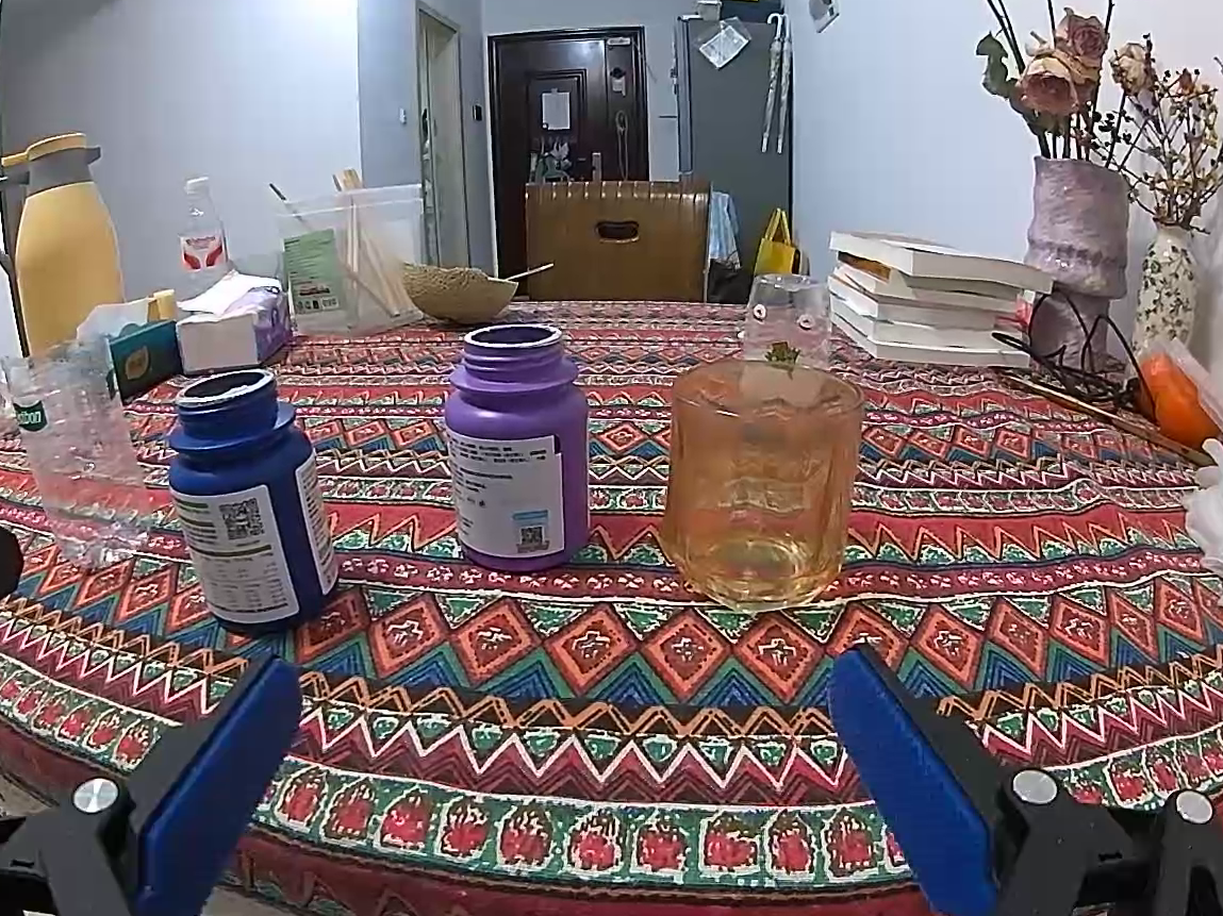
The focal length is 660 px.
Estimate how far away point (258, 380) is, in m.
0.245
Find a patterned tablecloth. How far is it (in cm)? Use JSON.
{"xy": [677, 676], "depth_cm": 22.2}
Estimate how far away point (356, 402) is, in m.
0.517
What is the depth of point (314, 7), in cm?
233.4
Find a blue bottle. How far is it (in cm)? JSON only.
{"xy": [252, 506], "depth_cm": 22.4}
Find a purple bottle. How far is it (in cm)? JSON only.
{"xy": [521, 449], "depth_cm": 26.2}
